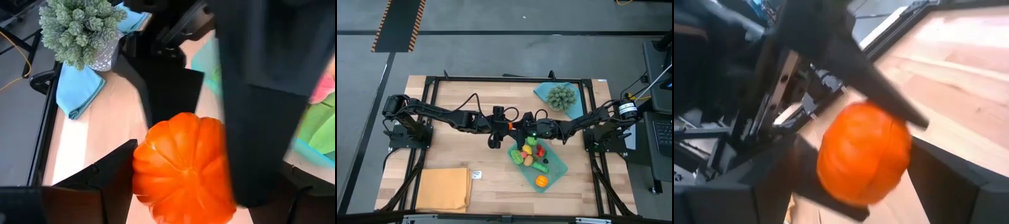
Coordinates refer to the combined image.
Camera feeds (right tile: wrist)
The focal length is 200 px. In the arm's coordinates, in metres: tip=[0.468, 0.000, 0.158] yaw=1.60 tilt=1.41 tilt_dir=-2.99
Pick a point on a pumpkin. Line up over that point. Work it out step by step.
Pumpkin: at (864, 152)
Where the gripper would land: (855, 144)
Gap right in the picture ≈ 0.007 m
Gap up in the picture ≈ -0.014 m
Picture right, in the arm's axes = (cos(yaw), sin(yaw)) = (cos(1.60), sin(1.60)) = (-0.029, 1.000)
Picture up, in the arm's axes = (-sin(yaw), cos(yaw)) = (-1.000, -0.029)
Move = gap right × picture right + gap up × picture up = 0.007 × (-0.029, 1.000) + (-0.014) × (-1.000, -0.029) = (0.014, 0.007) m
Goal = tip + move = (0.468, 0.000) + (0.014, 0.007) = (0.482, 0.007) m
Length of the move = √(0.014² + 0.007²) = 0.016 m
Lined up before moving (within 0.02 m)? 0.016 < 0.02, so yes
